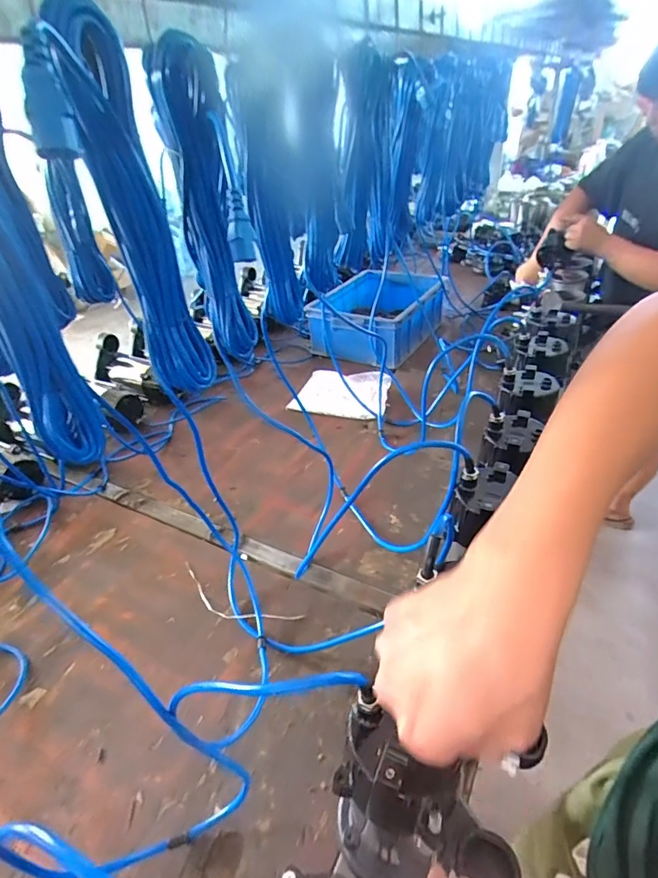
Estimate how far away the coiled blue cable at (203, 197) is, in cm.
56.2
